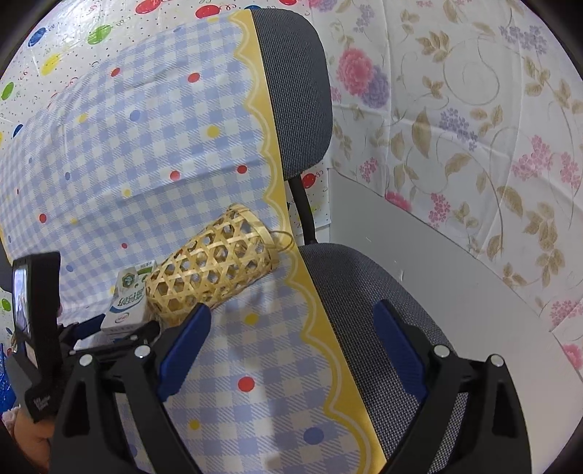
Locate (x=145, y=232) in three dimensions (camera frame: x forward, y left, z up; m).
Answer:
(0.264, 0.200, 0.018)

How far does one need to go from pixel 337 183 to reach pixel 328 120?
0.36 metres

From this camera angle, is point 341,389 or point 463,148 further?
point 463,148

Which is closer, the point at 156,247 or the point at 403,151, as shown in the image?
the point at 156,247

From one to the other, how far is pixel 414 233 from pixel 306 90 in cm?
34.3

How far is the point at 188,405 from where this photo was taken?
0.14m

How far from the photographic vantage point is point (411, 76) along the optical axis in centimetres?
24.9

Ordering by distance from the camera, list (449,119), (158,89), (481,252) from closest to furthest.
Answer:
(158,89), (449,119), (481,252)

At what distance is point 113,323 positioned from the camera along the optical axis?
173 millimetres

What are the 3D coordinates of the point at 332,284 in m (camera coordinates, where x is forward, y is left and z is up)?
(0.234, -0.044, -0.041)

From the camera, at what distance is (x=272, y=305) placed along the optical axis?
0.751 ft

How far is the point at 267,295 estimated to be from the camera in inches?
9.44

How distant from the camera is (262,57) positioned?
19.5cm

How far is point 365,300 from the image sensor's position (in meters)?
0.21

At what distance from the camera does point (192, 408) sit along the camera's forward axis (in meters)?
0.14

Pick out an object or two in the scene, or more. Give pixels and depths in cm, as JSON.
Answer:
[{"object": "carton", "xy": [125, 310], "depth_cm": 19.3}, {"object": "basket", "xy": [215, 265], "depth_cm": 19.8}]

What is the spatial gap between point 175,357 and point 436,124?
1.340 feet

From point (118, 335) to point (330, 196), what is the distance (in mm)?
610
